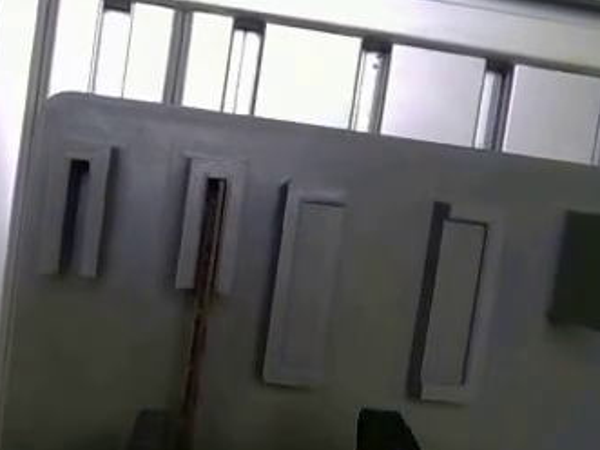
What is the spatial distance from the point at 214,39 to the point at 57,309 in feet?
0.301

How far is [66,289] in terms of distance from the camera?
0.198 m

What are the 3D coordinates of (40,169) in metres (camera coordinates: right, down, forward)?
(-0.072, -0.016, 0.194)

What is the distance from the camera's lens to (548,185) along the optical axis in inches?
8.85

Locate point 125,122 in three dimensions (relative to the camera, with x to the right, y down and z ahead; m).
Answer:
(-0.049, -0.029, 0.198)

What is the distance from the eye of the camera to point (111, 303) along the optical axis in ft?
0.661

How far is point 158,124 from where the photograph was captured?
200 millimetres

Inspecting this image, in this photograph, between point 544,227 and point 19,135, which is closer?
point 19,135

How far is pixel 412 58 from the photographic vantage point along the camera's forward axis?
0.224 meters

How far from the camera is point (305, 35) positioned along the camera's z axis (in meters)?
0.217

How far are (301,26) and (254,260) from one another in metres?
0.072

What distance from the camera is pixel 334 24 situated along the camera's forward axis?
0.717 feet

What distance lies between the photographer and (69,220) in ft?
0.609

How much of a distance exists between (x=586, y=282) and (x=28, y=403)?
0.164 metres

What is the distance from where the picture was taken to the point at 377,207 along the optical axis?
21.4cm

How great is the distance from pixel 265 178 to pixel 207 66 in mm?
39

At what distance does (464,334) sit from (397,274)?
0.026m

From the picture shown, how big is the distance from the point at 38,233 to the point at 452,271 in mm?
120

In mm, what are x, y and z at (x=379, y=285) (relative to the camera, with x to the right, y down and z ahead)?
(23, 18, 216)

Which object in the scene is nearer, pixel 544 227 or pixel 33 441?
pixel 33 441
